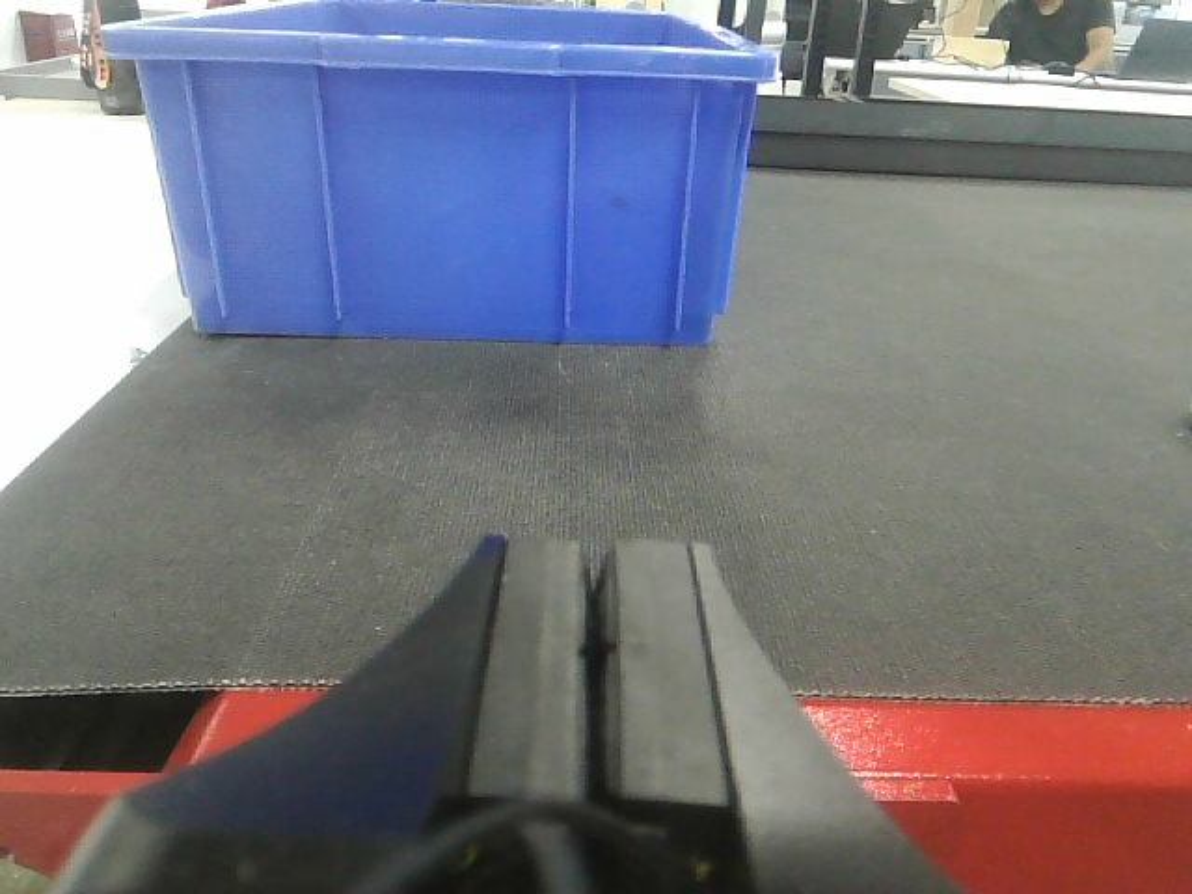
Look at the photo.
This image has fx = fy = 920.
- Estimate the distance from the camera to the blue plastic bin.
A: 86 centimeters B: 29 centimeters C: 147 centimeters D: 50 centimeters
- D
